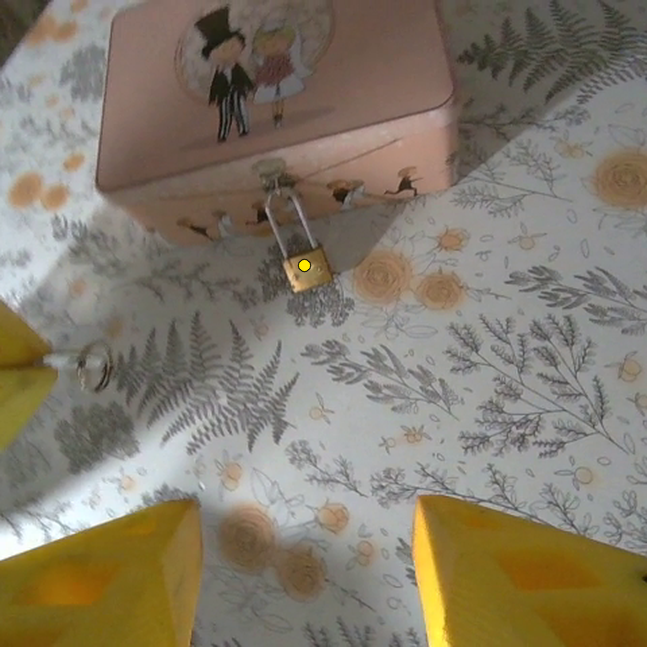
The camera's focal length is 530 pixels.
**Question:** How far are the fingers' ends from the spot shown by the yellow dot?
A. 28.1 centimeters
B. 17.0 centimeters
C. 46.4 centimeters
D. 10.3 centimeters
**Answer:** A. 28.1 centimeters

